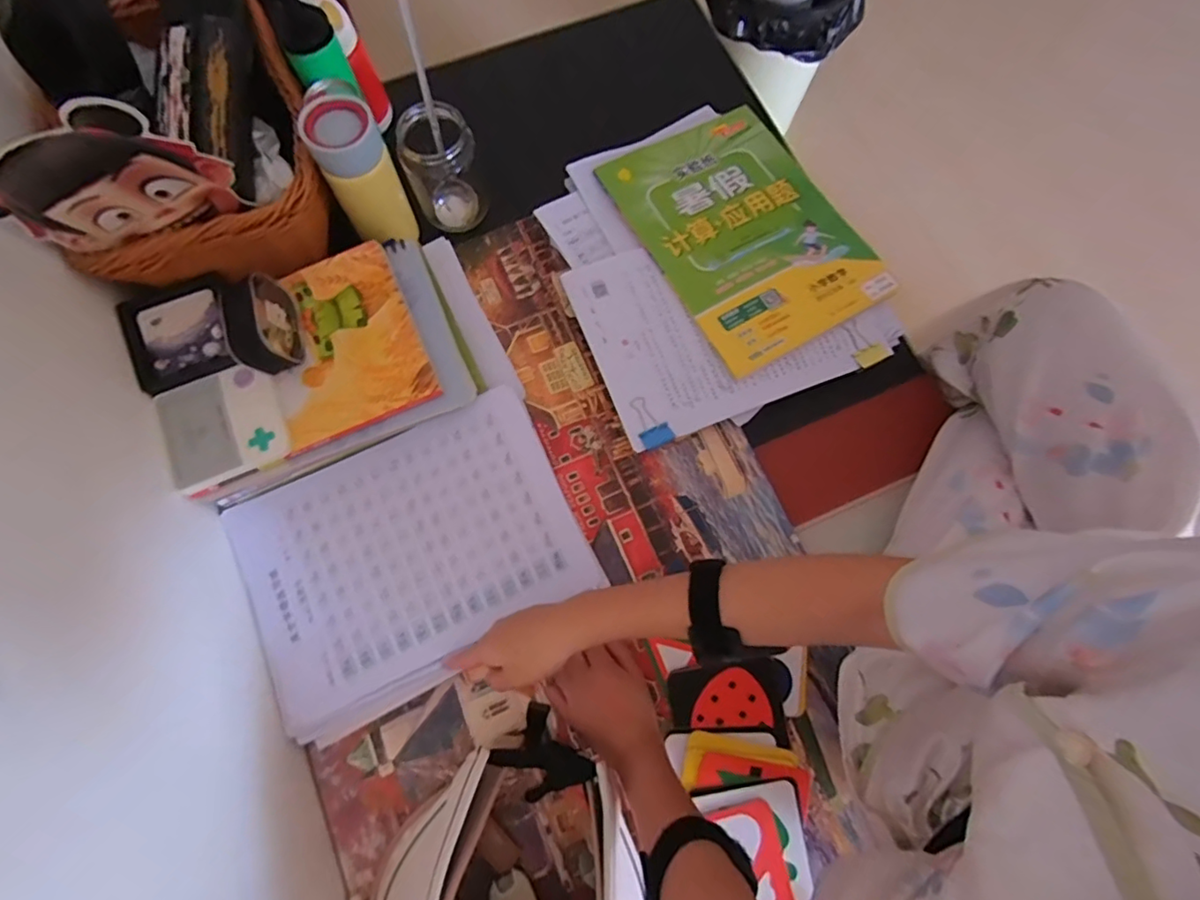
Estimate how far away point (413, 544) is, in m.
0.519
